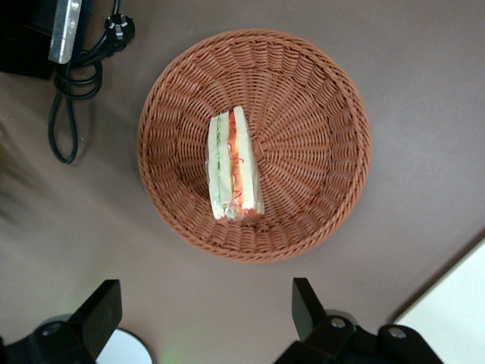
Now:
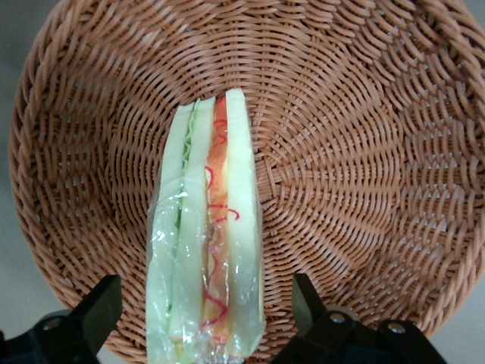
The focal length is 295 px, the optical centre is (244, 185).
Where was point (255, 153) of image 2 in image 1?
[251, 136]
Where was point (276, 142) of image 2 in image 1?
[261, 130]
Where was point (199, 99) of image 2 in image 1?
[221, 113]
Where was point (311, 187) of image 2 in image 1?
[281, 150]
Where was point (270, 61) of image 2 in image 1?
[254, 90]
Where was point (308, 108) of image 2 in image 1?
[275, 110]
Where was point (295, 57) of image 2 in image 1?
[266, 86]
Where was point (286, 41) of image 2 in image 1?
[261, 79]
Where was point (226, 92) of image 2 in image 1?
[234, 108]
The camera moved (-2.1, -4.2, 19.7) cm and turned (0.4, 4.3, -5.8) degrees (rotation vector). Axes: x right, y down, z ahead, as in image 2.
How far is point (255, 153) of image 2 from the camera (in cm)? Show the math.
Same point in image 1: (251, 136)
Lens distortion: small
Corrected for the turn = (251, 136) rotated by (-0.4, -4.3, 5.8) degrees = (234, 138)
Parallax in x = 234 − 255 = -21 px
Pixels from centre = 234 − 244 = -10 px
Depth = (focal length × move right − pixels from centre × move ahead) / parallax = (295 × (-2.1) − (-10) × 19.7) / (-21) = (-619.5 − (-197)) / (-21) = -422.5 / (-21) = 20.1 cm
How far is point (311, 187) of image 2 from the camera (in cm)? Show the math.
Same point in image 1: (281, 150)
Lens distortion: small
Corrected for the turn = (281, 150) rotated by (-0.4, -4.3, 5.8) degrees = (262, 155)
Parallax in x = 262 − 311 = -49 px
Pixels from centre = 262 − 244 = 18 px
Depth = (focal length × move right − pixels from centre × move ahead) / parallax = (295 × (-2.1) − 18 × 19.7) / (-49) = (-619.5 − 354.6) / (-49) = -974.1 / (-49) = 19.9 cm
